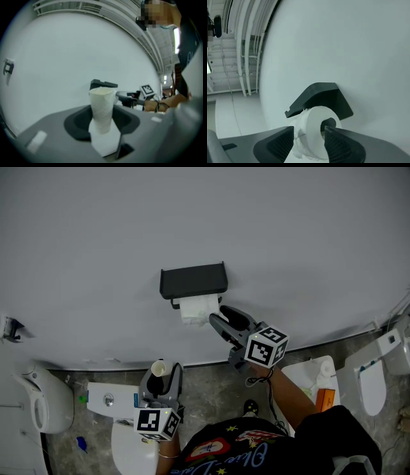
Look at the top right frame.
Prompt: Distance from camera: which is greater, the roll @ (314, 130) or the point at (347, 101)? Tell me briefly.
Response: The point at (347, 101), by depth.

Prompt: From the viewpoint of this shot, is the point at (291, 31) under 6.4 inches away?
Response: no

Prompt: Tell me how far into the scene the point at (278, 112) sits, measured from the camera. [inches] Tell me briefly.
Response: 21.9 inches, roughly.

Prompt: From where this photo was taken, how far away is the point at (252, 91) (inches)? Tell me briefly.
Response: 76.2 inches, roughly.

Prompt: Estimate the distance from the camera to the point at (336, 143). [inches] Tell me briefly.
Response: 2.1 inches from the camera.

